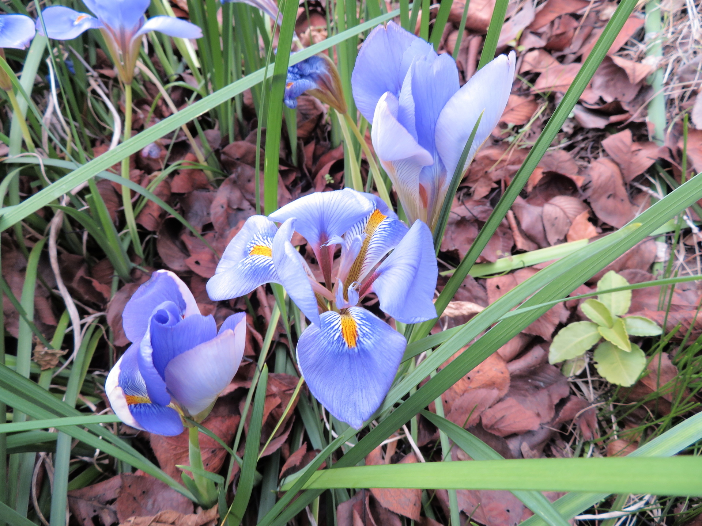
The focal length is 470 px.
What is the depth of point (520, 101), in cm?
30.7
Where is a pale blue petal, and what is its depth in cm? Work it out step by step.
Position in the image: (400, 156)
Edge pixels: (382, 96), (420, 217)
Apparent size = √((420 - 382)² + (217 - 96)²) = 127 px
True size ≈ 3.8 cm
Depth = focal length · true size / apparent size = 470 · 3.8 / 127 = 14.1 cm
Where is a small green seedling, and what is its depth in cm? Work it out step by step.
Position in the image: (610, 330)
Edge pixels: (573, 374), (628, 283)
Apparent size = √((628 - 573)² + (374 - 283)²) = 106 px
True size ≈ 4.8 cm
Depth = focal length · true size / apparent size = 470 · 4.8 / 106 = 21.3 cm
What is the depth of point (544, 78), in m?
0.309
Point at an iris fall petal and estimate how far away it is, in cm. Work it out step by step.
Position in the image: (350, 362)
Edge pixels: (350, 308), (350, 425)
Apparent size = 425 - 308 = 117 px
True size ≈ 3.3 cm
Depth = focal length · true size / apparent size = 470 · 3.3 / 117 = 13.3 cm
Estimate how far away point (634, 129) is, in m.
0.294
